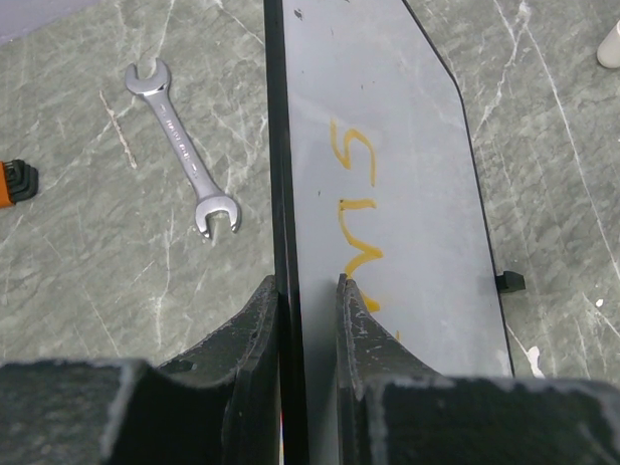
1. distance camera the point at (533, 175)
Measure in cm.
41.6 cm.
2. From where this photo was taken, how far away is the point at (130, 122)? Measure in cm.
46.3 cm.
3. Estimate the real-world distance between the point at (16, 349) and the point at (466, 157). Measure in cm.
44.1 cm.
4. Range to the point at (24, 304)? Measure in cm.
41.3 cm.
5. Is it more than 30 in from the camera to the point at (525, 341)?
No.
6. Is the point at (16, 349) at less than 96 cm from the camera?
Yes.
